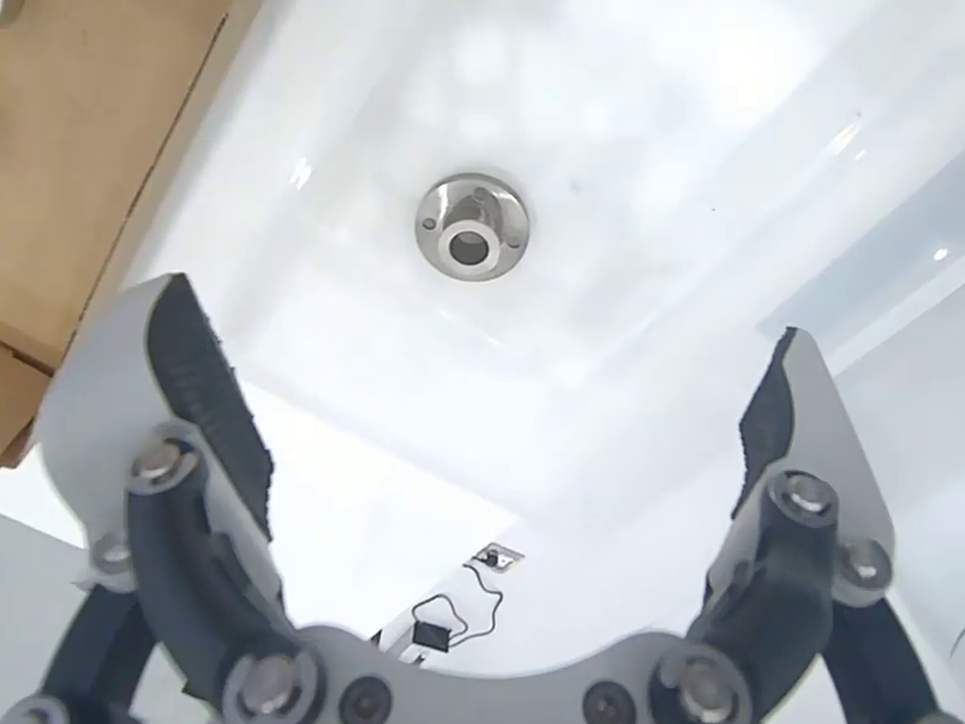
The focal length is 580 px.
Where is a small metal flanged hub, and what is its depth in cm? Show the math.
Position in the image: (471, 220)
Edge pixels: (415, 227), (528, 227)
Apparent size = 528 − 415 = 113 px
Real size ≈ 5.5 cm
Distance from the camera = focal length × real size / apparent size = 580 × 5.5 / 113 = 28.2 cm
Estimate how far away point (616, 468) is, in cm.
38.3
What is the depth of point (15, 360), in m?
0.347
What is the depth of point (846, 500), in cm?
8.5
